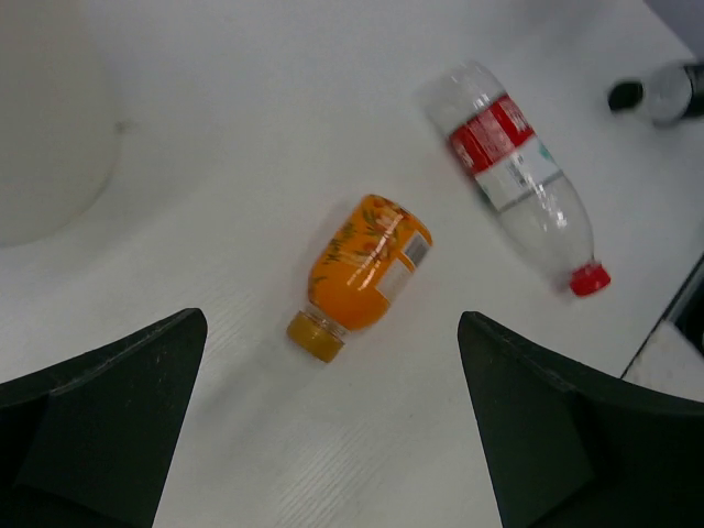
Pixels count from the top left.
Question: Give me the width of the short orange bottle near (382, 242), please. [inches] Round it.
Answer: roughly 2 in

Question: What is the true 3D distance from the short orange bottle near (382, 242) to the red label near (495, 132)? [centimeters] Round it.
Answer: roughly 15 cm

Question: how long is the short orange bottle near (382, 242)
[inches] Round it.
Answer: roughly 4 in

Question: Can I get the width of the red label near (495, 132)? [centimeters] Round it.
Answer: roughly 4 cm

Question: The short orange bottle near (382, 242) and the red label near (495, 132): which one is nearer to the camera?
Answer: the short orange bottle

